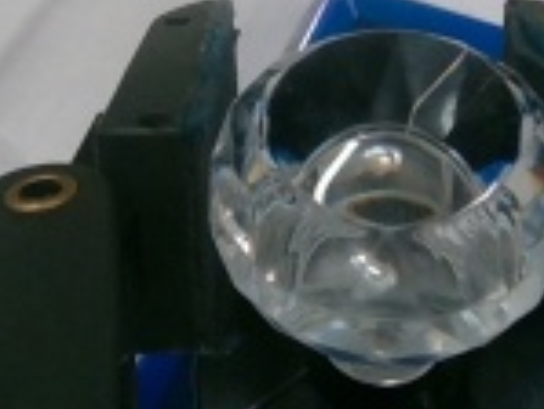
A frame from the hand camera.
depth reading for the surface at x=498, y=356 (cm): 10.7
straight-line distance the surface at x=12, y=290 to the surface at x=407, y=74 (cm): 5.6
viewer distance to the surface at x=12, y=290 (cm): 6.7
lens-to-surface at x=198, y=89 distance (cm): 9.0
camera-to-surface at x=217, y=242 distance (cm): 9.1
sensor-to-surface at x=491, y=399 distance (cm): 10.6
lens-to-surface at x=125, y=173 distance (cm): 8.3
